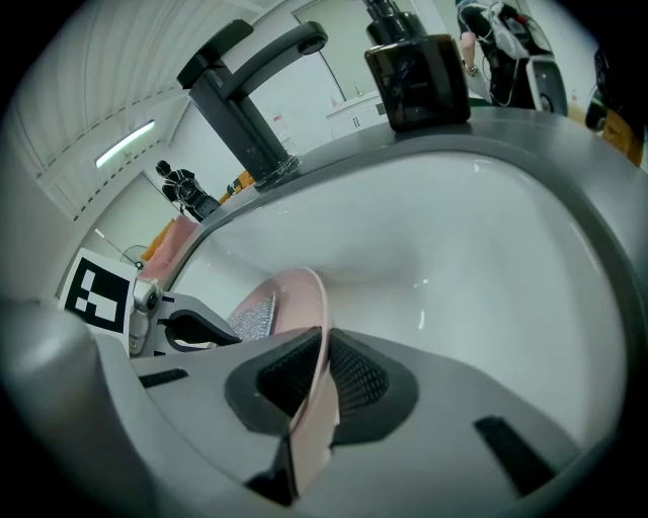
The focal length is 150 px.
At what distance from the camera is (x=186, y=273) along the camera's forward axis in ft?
0.795

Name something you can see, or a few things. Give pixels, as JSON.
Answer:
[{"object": "black soap dispenser", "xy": [415, 66]}, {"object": "scrubber", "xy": [255, 316]}, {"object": "dark faucet", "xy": [235, 116]}]

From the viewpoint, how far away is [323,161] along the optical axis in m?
0.130

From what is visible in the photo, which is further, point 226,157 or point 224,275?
point 226,157

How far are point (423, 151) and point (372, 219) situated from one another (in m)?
0.070

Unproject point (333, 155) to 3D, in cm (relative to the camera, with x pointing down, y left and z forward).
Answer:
(-9.5, -0.8, 12.8)

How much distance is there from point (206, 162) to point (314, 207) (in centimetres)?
439.6

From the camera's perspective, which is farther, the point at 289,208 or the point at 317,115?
the point at 317,115

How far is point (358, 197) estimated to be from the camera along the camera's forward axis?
0.127m

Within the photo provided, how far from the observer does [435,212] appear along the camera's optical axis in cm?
10.5

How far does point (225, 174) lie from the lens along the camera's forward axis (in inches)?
118.48

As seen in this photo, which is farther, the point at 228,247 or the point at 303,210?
the point at 228,247

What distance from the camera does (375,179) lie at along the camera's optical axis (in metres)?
0.113

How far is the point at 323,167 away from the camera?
121mm

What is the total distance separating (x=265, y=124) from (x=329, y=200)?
0.400ft

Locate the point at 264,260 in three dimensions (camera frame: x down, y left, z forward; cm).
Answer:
(0.6, 9.6, 23.5)

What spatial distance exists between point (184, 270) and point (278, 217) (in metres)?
0.248

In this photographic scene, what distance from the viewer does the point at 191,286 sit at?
0.240 meters
